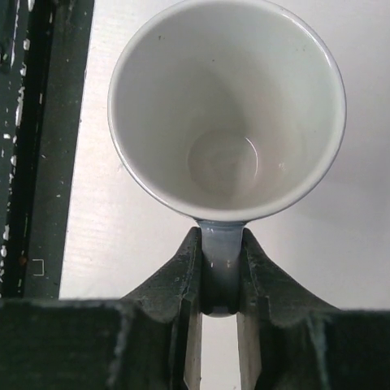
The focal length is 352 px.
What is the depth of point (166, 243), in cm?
25.2
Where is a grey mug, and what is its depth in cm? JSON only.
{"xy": [227, 110], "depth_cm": 14.0}
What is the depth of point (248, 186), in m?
0.153
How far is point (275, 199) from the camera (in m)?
0.098
